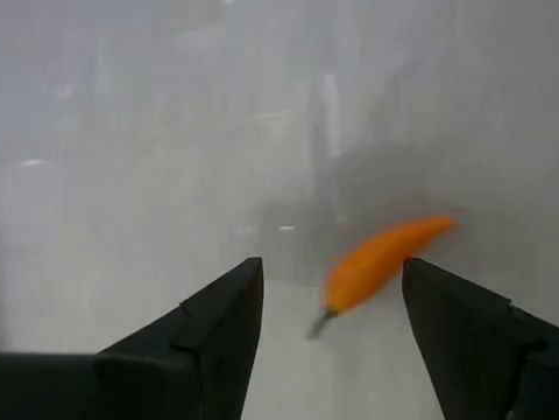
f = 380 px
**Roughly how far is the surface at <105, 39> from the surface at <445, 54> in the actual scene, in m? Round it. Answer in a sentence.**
The 3D distance between the surface at <105, 39> and the surface at <445, 54> comes to 0.12 m.

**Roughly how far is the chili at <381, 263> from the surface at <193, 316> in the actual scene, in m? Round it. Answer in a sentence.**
The 3D distance between the chili at <381, 263> and the surface at <193, 316> comes to 0.07 m.

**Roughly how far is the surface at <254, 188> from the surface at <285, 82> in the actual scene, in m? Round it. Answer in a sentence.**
The 3D distance between the surface at <254, 188> and the surface at <285, 82> comes to 0.04 m.

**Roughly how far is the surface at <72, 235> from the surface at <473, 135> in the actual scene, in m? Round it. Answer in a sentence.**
The 3D distance between the surface at <72, 235> and the surface at <473, 135> comes to 0.16 m.

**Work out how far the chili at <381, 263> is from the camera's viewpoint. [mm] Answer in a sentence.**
Along the camera's viewing axis, the chili at <381, 263> is 124 mm out.

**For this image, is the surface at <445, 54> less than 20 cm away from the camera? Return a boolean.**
True

